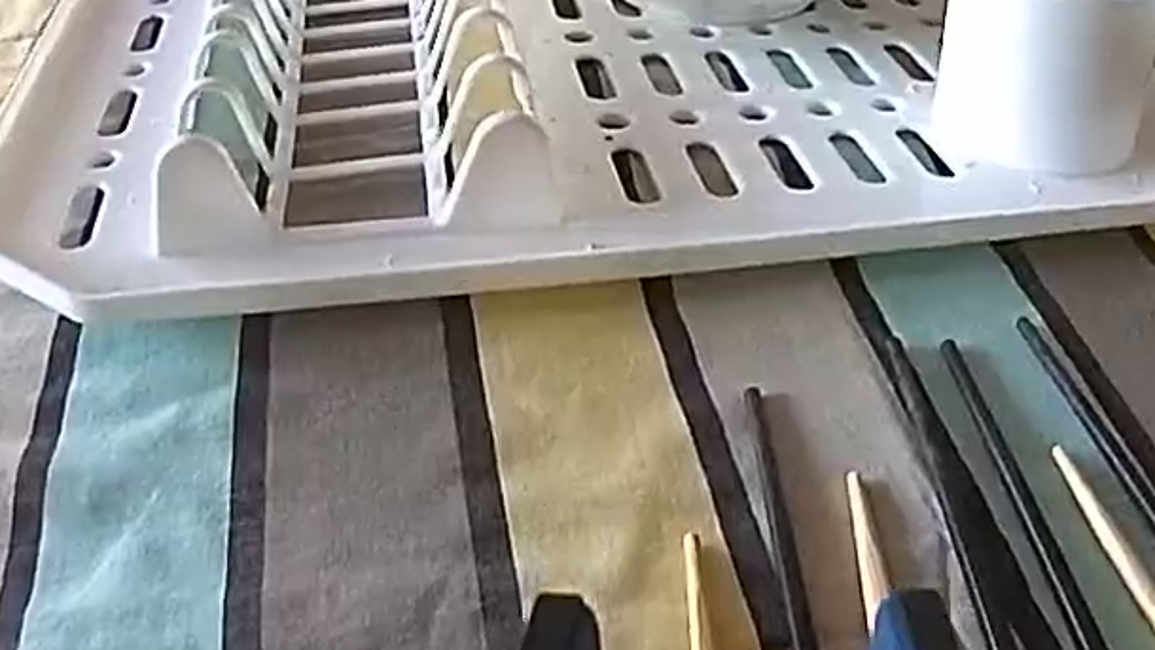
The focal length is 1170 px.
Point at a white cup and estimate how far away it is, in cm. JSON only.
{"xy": [1046, 69], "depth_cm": 29.1}
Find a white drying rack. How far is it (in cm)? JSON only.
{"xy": [277, 105], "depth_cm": 30.1}
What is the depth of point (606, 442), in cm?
22.9
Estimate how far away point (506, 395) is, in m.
0.24
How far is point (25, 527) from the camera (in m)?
0.19
